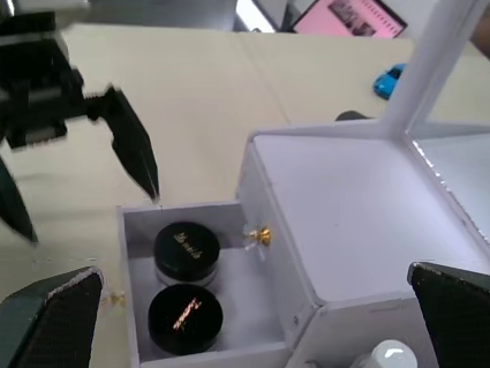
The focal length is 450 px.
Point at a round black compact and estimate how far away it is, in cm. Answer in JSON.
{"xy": [185, 314], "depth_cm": 31.4}
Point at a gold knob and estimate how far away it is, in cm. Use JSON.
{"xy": [261, 235], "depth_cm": 31.0}
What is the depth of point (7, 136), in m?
0.275
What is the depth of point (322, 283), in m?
0.253
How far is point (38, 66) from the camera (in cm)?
25.8
